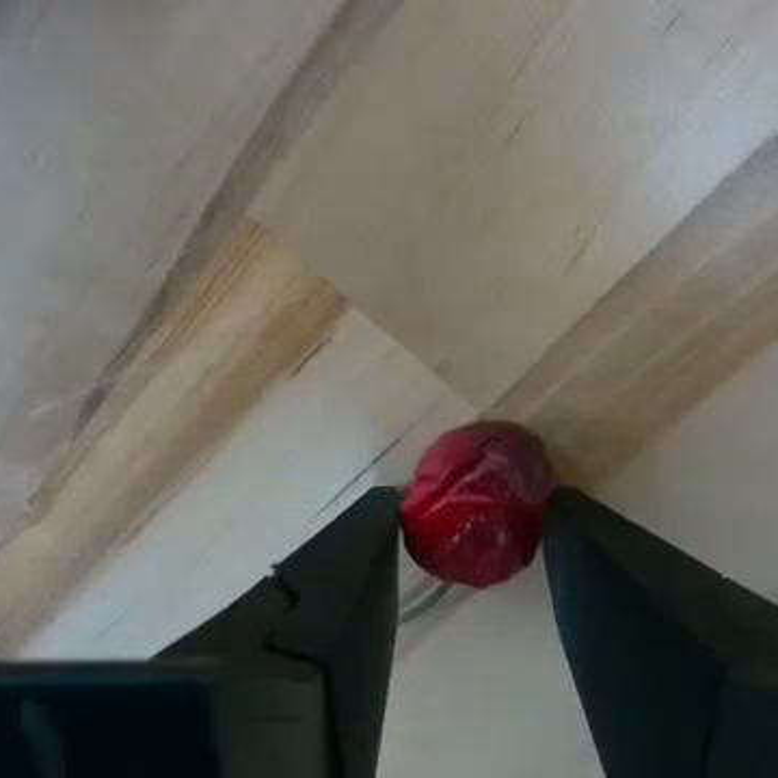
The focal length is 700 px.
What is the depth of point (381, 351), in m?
0.10
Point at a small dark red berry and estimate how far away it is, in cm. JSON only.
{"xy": [474, 502], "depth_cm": 9.2}
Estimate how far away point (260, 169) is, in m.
0.09
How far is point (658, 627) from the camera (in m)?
0.07
